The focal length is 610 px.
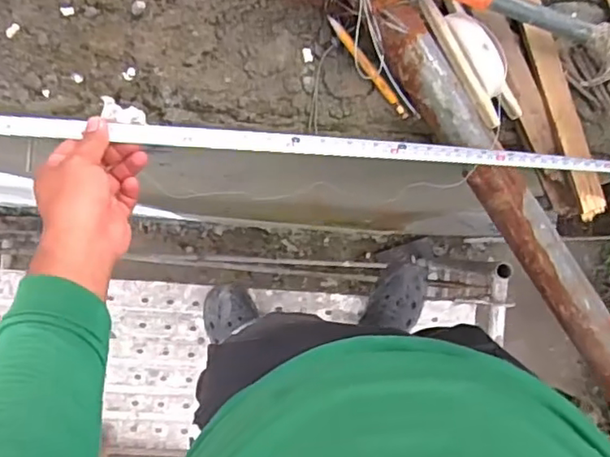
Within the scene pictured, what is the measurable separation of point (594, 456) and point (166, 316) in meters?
1.219

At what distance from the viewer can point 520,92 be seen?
0.609m

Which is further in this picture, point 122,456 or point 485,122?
point 122,456

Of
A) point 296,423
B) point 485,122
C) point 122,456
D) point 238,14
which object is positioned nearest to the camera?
point 296,423

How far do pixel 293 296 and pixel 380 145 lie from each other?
92.2cm

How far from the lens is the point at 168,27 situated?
0.616 meters

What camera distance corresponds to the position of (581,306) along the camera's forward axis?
0.575m

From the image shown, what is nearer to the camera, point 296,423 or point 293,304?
point 296,423

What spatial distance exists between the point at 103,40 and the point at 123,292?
960 millimetres

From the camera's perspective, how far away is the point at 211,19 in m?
0.631

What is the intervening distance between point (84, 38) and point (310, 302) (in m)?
0.927

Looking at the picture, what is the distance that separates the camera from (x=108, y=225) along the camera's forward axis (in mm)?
545

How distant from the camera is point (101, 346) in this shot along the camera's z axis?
0.487 metres

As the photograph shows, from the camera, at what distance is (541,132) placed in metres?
0.609

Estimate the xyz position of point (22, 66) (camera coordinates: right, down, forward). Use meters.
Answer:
(-0.281, -0.162, 0.636)

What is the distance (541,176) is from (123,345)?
3.763 ft

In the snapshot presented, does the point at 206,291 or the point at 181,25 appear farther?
the point at 206,291

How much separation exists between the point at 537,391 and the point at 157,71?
46.1 centimetres

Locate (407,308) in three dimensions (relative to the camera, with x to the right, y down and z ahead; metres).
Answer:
(0.240, 0.184, 1.383)

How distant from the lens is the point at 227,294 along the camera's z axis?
1.403m

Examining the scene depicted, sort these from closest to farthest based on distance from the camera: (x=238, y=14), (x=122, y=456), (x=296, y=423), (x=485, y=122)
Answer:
1. (x=296, y=423)
2. (x=485, y=122)
3. (x=238, y=14)
4. (x=122, y=456)

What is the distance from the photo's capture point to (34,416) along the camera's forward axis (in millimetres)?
415

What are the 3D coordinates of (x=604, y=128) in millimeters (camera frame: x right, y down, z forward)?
(323, -108, 627)
